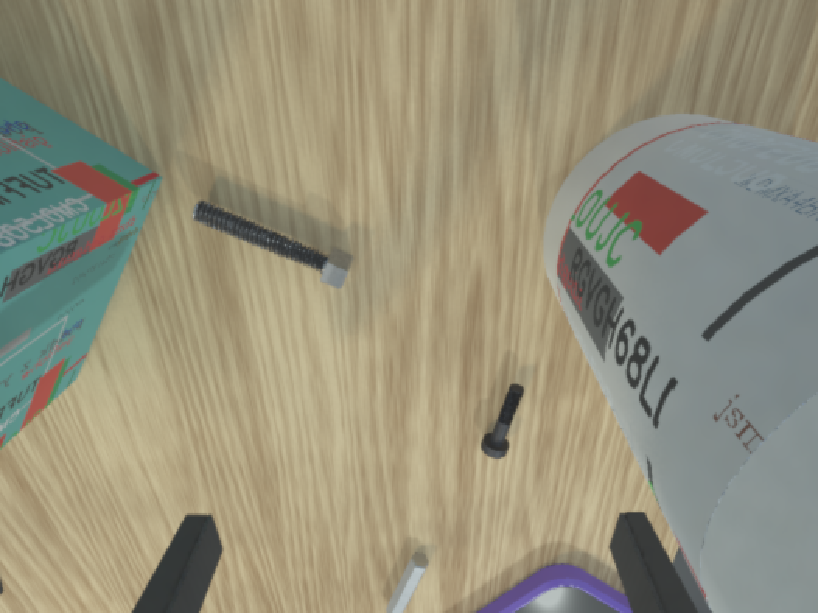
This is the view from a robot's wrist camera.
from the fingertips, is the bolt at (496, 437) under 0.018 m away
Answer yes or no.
no
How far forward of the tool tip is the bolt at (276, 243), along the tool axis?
3.4 cm
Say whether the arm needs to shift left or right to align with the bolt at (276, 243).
left
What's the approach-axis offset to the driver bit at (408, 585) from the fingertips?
2.9 cm
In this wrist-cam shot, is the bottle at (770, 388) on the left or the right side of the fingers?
right
